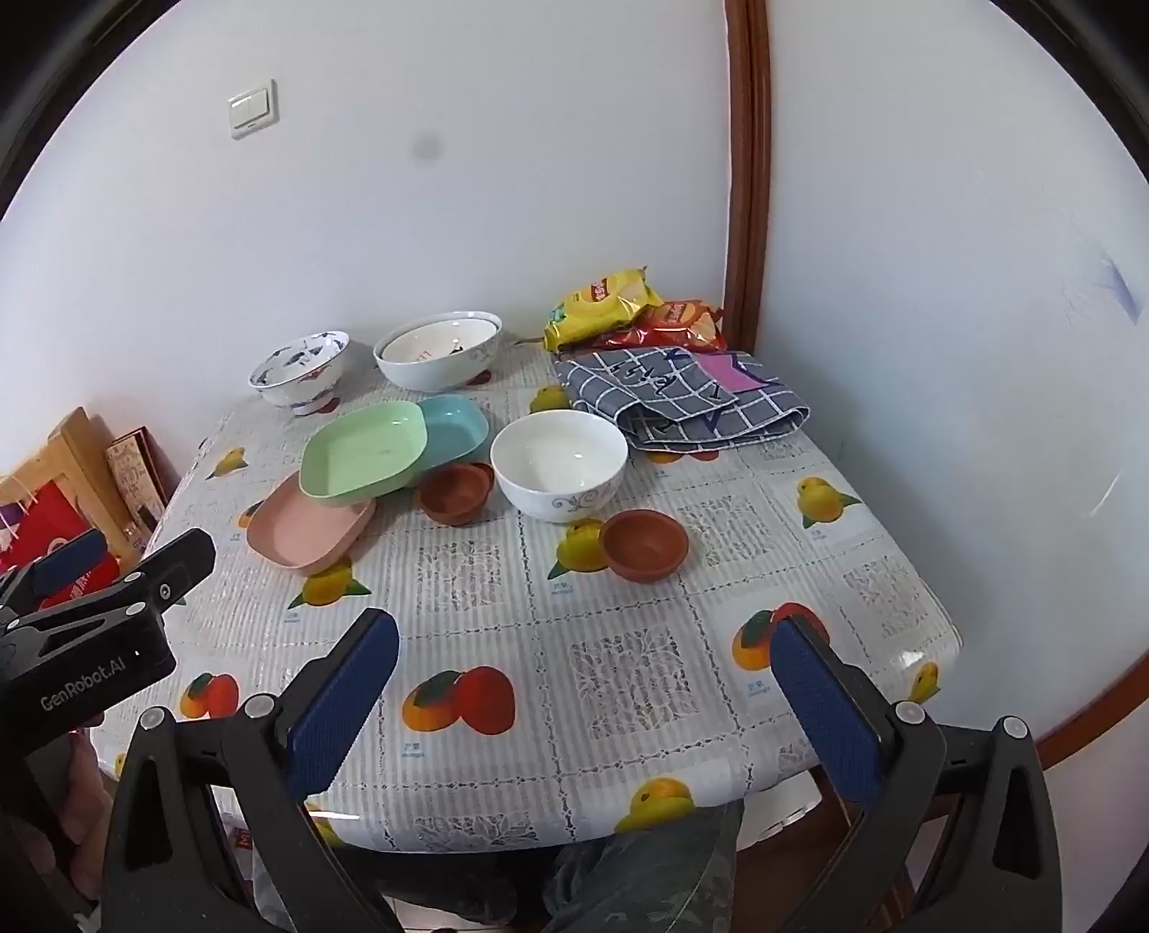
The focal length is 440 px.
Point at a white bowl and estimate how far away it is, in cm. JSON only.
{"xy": [560, 464], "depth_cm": 43.6}
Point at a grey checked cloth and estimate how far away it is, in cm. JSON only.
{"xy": [668, 396], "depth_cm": 51.1}
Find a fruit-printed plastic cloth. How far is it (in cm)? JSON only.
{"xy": [556, 701], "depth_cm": 28.0}
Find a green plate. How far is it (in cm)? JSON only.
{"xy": [365, 455], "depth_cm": 43.7}
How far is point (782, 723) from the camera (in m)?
0.254
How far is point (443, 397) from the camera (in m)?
0.528
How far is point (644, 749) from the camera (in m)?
0.251
